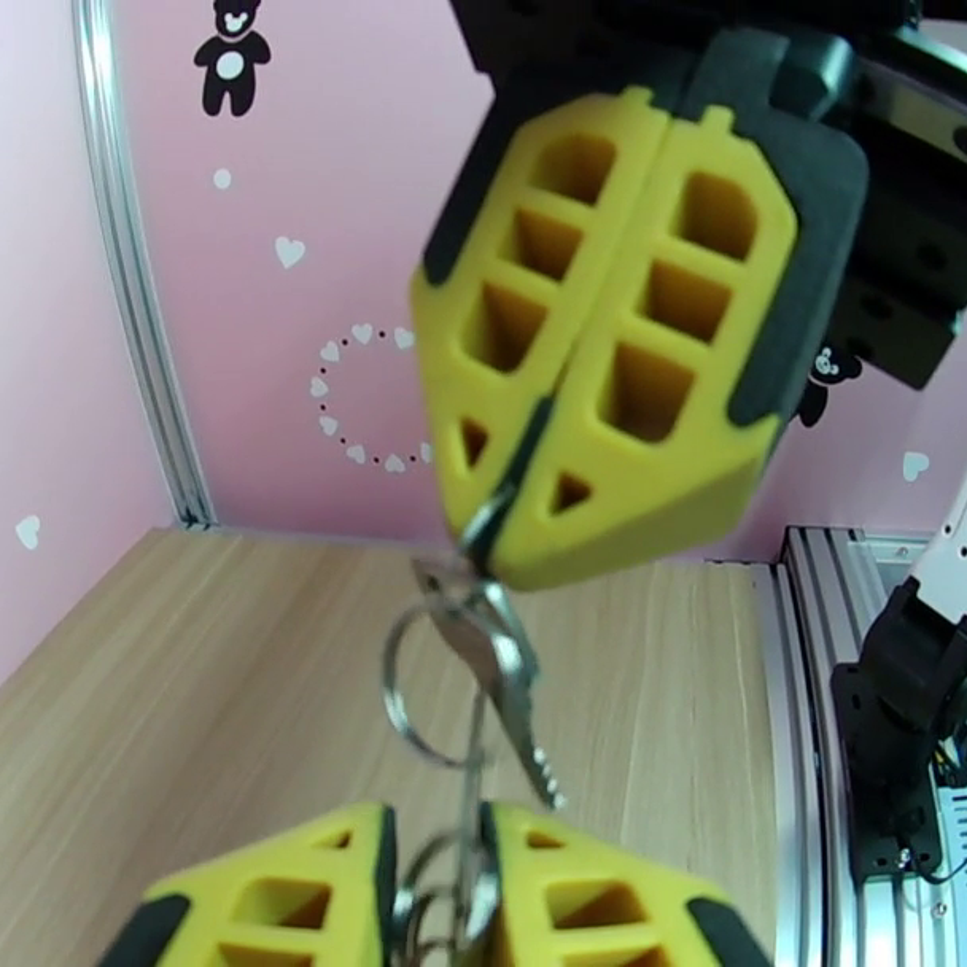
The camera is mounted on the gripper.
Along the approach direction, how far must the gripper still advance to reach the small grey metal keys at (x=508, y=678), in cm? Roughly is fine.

The small grey metal keys at (x=508, y=678) is 1 centimetre ahead.

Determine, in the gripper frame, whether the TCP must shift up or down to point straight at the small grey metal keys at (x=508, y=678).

To aim directly at the small grey metal keys at (x=508, y=678), the end effector must shift, in its own frame, up.

